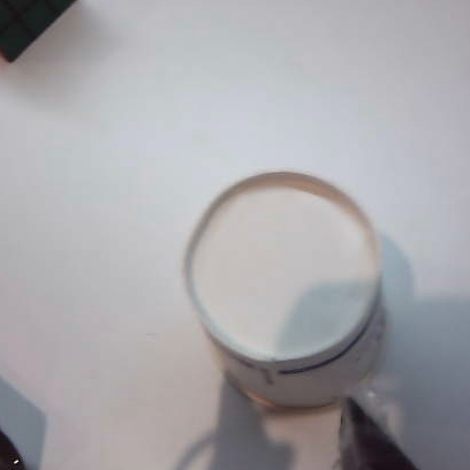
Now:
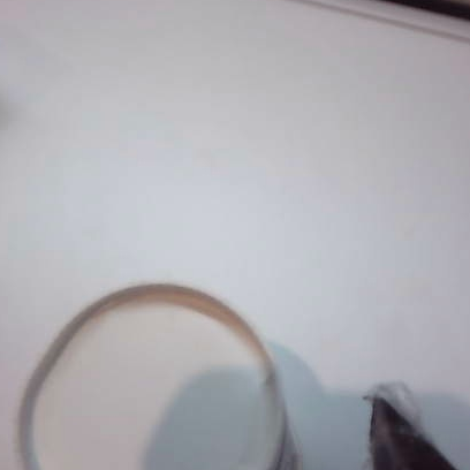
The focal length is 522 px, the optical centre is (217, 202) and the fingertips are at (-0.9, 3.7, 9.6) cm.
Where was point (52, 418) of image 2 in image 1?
[207, 271]
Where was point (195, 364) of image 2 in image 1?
[310, 231]
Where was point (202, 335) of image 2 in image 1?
[314, 210]
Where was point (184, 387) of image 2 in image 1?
[303, 248]
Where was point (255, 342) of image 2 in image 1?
[356, 213]
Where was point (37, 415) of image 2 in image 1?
[196, 269]
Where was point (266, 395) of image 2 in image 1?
[367, 251]
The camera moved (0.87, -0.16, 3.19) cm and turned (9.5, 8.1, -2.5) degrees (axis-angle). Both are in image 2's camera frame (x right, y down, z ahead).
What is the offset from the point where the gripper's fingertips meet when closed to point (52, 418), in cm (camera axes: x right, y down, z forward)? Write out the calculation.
Match in image 1: (207, 271)
Lens distortion: small
Without the rotation = (207, 271) rotated by (-9.5, -8.1, 2.5) degrees = (125, 361)
Shift in x = 125 − 52 = 73 px
Pixels from centre = 125 − 217 = -92 px
Depth = (focal length × move right − pixels from centre × move ahead) / shift = (522 × 0.87 − (-92) × 3.19) / 73 = (454.14 − (-293.48)) / 73 = 747.62 / 73 = 10.2 cm
Right of the camera = (x − centre x) × depth / focal length = (52 − 217) × 10.2 / 522 = -3.2 cm
Down from the camera = (y − centre y) × depth / focal length = (418 − 202) × 10.2 / 522 = 4.2 cm
Offset = (right, down, depth) − fingertips = (-3.2, 4.2, 10.2) − (-0.9, 3.7, 9.6) = (-2.3, 0.5, 0.6) cm
Is that point where the fingertips would close? maybe
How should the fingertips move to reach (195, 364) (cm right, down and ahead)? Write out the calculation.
Match in image 1: (310, 231)
Lens distortion: small
Without the rotation = (310, 231) rotated by (-9.5, -8.1, 2.5) degrees = (233, 321)
Shift in y = 321 − 364 = -43 px
Pixels from centre = 321 − 202 = 119 px
Depth = (focal length × move down − pixels from centre × move ahead) / shift = (522 × (-0.16) − 119 × 3.19) / (-43) = (-83.52 − 379.61) / (-43) = -463.13 / (-43) = 10.8 cm
Right of the camera = (x − centre x) × depth / focal length = (195 − 217) × 10.8 / 522 = -0.5 cm
Down from the camera = (y − centre y) × depth / focal length = (364 − 202) × 10.8 / 522 = 3.4 cm
Offset = (right, down, depth) − fingertips = (-0.5, 3.4, 10.8) − (-0.9, 3.7, 9.6) = (0.4, -0.3, 1.2) cm
Is that point where the fingertips would close? maybe
